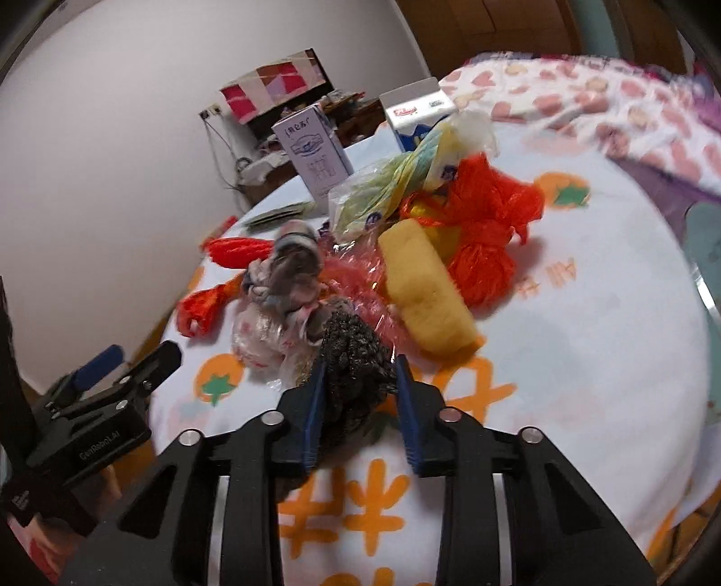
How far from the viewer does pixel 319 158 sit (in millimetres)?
290

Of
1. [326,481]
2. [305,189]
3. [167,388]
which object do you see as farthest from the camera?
[305,189]

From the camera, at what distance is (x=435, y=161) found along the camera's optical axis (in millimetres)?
153

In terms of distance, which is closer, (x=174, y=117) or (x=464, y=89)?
(x=464, y=89)

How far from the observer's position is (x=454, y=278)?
0.505ft

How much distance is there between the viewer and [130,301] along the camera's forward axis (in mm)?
1508

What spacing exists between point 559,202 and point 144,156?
216.7 cm

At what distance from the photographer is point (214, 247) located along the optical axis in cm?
23.8

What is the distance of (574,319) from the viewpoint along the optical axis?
121mm

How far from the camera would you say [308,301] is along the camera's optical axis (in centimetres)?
14.1

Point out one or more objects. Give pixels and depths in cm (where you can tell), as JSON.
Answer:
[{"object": "yellow sponge block", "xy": [426, 293], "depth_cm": 13.9}, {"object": "dark grey mesh scrubber", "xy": [352, 360]}]

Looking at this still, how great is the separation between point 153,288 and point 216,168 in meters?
0.99

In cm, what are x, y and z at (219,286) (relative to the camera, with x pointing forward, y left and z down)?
(29.2, 15.8, -1.1)

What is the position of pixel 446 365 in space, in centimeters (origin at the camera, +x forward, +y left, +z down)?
(14.8, -5.0, 3.9)

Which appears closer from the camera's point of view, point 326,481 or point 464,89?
point 326,481

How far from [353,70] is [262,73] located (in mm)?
1181

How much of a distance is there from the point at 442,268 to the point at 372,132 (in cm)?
245.4

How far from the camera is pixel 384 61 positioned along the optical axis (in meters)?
2.45
